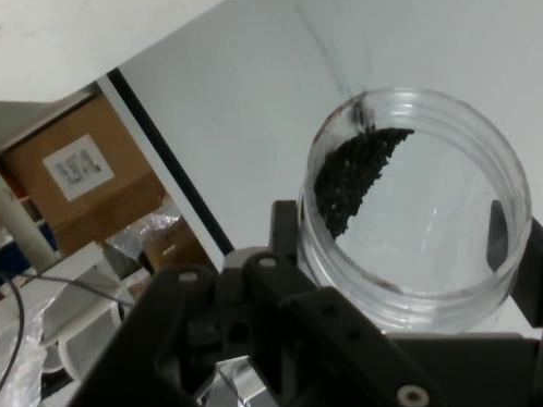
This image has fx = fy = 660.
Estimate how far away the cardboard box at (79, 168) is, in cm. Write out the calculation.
Actual size ≈ 23.6 cm
Edge pixels: (52, 125), (118, 230)
Apparent size = √((118 - 52)² + (230 - 125)²) = 124 px
Depth = focal length · actual size / apparent size = 660 · 23.6 / 124 = 125.6 cm
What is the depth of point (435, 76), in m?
0.985
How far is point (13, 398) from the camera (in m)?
1.578
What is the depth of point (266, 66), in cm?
104.8
